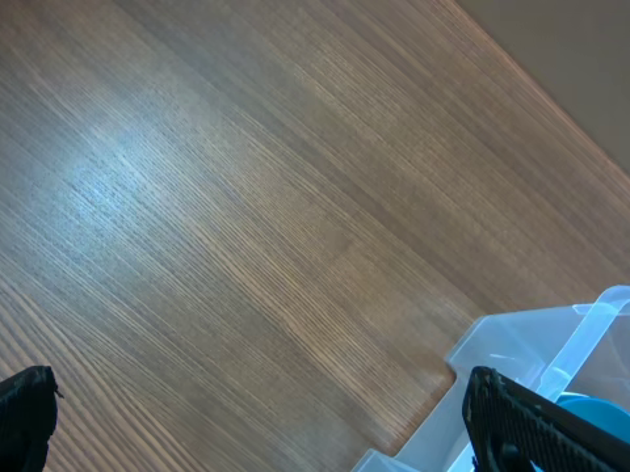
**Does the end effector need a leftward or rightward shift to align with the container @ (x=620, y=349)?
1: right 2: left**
1

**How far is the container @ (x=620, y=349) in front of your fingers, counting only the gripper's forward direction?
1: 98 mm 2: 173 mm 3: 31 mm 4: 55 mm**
2

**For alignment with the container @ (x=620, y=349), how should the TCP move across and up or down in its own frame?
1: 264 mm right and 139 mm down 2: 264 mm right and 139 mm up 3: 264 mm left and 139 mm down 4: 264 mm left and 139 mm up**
1

